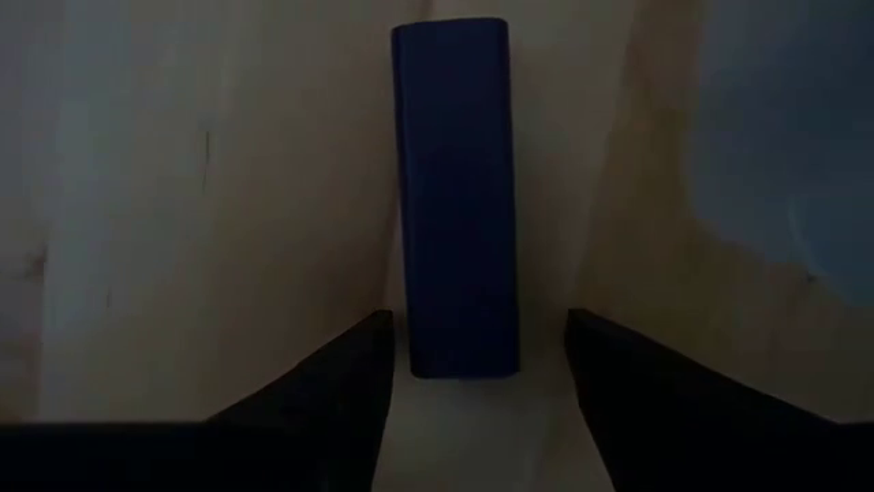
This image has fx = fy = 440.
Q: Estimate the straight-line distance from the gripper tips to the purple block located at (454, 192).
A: 37 millimeters
